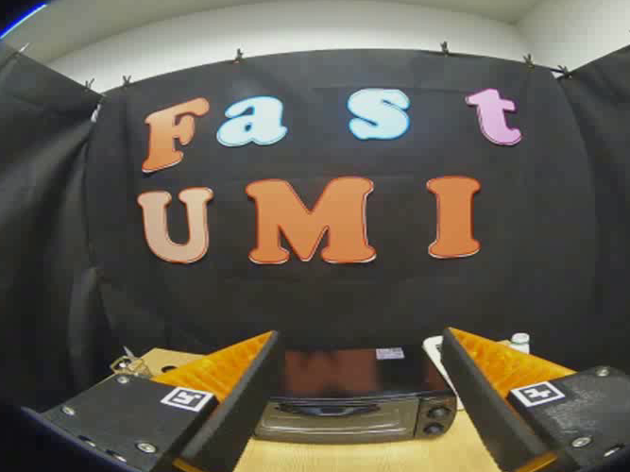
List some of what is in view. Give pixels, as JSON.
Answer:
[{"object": "toaster oven", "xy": [354, 406]}, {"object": "small white-capped bottle", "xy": [519, 341]}, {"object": "wooden table", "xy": [363, 470]}]

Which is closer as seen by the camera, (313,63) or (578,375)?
(578,375)

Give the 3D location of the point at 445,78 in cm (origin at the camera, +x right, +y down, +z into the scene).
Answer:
(38.7, -56.7, 78.4)

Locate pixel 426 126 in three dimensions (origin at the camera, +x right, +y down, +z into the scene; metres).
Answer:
(0.307, -0.360, 0.784)

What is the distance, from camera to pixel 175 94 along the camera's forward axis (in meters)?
0.883

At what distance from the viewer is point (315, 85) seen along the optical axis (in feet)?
2.697

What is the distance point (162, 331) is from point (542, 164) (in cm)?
136.6

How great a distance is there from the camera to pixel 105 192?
893 millimetres

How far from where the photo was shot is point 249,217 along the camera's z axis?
842 mm

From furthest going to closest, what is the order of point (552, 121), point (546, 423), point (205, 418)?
1. point (552, 121)
2. point (205, 418)
3. point (546, 423)

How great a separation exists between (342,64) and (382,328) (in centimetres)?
90.6

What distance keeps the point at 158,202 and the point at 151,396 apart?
93.6cm

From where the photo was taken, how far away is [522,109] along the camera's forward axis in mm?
756

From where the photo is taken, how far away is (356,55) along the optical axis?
0.815 m

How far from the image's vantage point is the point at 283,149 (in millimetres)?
829

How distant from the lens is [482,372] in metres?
0.090

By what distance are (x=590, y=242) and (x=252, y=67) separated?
4.259 feet

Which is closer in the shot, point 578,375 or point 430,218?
point 578,375
